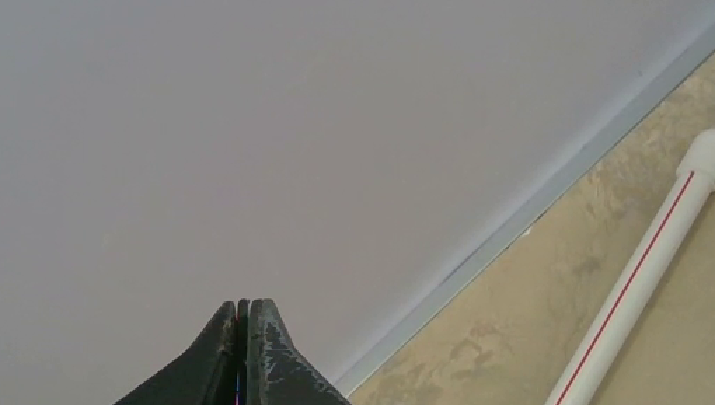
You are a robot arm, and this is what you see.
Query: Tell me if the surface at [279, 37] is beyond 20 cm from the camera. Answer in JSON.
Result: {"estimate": true}
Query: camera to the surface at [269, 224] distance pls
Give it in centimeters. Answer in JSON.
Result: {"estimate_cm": 49.0}
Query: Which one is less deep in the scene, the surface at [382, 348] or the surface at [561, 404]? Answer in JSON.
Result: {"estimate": "surface at [561, 404]"}
